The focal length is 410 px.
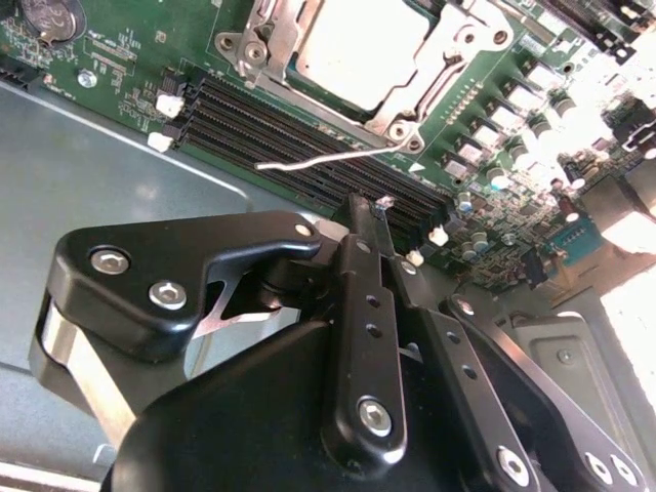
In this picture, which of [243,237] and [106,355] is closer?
[106,355]

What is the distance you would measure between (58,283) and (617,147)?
0.724 feet

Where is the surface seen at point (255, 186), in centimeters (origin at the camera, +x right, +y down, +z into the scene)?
(-3.8, -3.1, 21.9)

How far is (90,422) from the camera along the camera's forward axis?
11.8cm

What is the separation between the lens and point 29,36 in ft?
0.565

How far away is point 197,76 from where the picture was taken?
0.172m

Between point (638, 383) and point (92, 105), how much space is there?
0.912 ft

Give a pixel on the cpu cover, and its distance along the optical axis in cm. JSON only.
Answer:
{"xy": [443, 50], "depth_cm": 15.6}

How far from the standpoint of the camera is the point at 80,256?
0.071 m

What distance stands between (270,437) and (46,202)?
148 mm

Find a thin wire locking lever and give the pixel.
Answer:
(318, 158)

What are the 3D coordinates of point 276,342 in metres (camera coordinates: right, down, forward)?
(-0.010, 0.019, 0.079)

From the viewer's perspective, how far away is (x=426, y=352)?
89 millimetres

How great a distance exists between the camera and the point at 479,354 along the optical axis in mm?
104

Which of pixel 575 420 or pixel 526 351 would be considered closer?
pixel 575 420

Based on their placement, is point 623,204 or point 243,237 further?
point 623,204

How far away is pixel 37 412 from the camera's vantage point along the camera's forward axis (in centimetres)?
11.5

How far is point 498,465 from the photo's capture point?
0.063m

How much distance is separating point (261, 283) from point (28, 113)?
0.154 m
